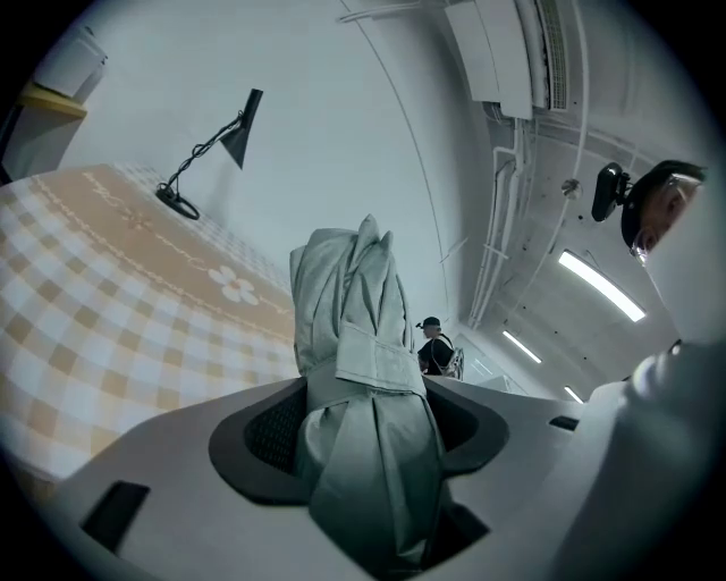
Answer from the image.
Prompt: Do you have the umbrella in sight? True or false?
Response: true

